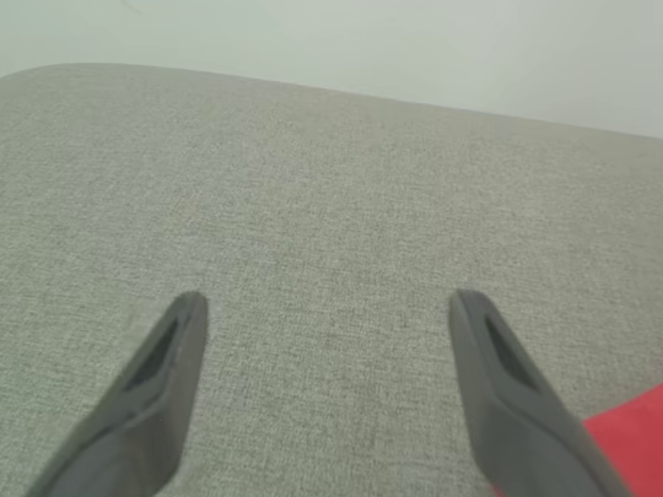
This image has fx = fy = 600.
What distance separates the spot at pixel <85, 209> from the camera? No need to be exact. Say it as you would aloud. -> twenty-nine centimetres
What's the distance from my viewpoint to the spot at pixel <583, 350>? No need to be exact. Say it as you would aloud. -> twenty-four centimetres
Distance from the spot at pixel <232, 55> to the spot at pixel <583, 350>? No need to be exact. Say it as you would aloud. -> fifty-two centimetres
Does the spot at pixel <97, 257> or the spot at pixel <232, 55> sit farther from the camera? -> the spot at pixel <232, 55>
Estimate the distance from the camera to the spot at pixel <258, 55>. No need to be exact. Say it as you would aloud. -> sixty-five centimetres
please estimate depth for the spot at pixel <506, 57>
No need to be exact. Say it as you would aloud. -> sixty-two centimetres
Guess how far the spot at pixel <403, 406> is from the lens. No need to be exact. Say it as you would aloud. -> twenty-one centimetres
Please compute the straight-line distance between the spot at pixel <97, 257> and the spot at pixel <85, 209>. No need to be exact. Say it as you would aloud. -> four centimetres
